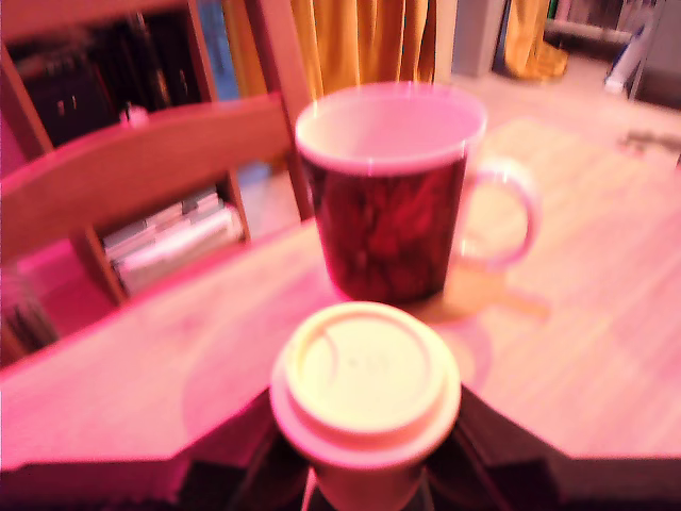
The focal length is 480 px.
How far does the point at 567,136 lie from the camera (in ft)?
1.157

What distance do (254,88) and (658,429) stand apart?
5.058 feet

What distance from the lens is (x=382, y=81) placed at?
6.035 ft

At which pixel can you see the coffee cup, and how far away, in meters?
(387, 197), 0.186 meters

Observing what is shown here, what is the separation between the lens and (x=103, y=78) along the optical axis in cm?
110.4

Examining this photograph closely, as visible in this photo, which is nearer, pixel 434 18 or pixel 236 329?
pixel 236 329

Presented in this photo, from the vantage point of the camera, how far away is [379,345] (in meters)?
0.097

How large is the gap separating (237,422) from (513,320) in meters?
0.162

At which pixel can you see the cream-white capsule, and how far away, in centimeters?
(365, 381), 9.0 centimeters

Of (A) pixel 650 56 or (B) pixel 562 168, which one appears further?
(A) pixel 650 56

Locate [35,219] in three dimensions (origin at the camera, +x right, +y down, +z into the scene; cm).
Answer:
(-22.0, -2.9, 34.4)

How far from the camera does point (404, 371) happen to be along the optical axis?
0.091 meters

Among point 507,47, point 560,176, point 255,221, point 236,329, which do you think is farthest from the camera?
point 507,47

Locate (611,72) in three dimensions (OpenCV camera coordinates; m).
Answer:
(1.246, -0.872, 2.249)

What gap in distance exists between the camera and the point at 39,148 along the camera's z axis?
3.206 feet

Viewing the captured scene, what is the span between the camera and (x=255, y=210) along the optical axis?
1.650m

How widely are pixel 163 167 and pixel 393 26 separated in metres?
1.520

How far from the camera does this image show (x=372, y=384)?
90 millimetres

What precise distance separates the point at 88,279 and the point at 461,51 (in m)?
1.950
